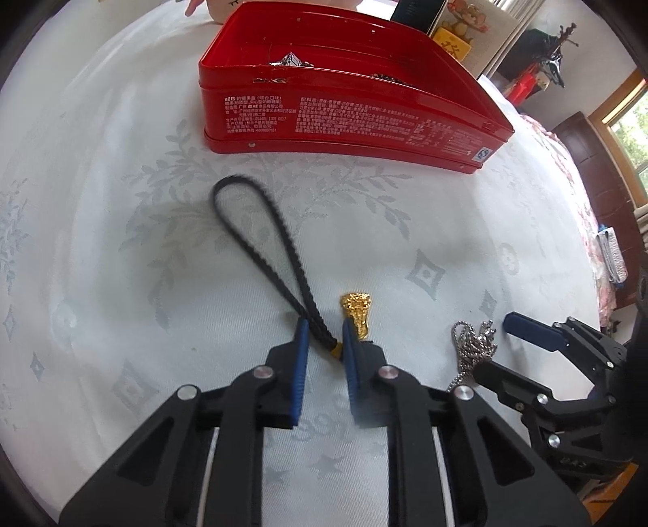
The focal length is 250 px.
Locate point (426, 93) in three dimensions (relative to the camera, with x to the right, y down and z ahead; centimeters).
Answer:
(6.4, -10.9, 11.9)

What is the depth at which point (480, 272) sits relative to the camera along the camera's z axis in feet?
0.546

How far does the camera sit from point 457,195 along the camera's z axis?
188 mm

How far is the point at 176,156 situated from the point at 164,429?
166 mm

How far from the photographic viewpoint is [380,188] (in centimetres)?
16.8

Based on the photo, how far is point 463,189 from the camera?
0.635 ft

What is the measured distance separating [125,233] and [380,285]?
0.162 metres

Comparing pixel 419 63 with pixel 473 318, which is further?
pixel 419 63

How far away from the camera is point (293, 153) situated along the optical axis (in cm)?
16.2

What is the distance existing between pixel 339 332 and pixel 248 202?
0.303ft

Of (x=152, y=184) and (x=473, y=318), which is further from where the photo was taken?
(x=473, y=318)

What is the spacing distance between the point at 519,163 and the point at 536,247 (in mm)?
150

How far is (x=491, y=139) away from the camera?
0.156 m

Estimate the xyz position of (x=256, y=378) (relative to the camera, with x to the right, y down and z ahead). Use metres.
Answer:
(-0.022, 0.037, 0.074)

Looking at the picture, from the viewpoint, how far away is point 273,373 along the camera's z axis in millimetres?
77

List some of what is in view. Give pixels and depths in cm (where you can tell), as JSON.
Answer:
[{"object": "chain", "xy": [474, 345]}, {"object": "open red tin", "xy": [344, 118], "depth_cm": 13.8}, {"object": "gold charm", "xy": [357, 312], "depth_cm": 13.1}]

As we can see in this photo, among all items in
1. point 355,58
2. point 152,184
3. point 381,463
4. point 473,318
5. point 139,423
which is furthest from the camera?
point 355,58

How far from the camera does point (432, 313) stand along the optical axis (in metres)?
0.146
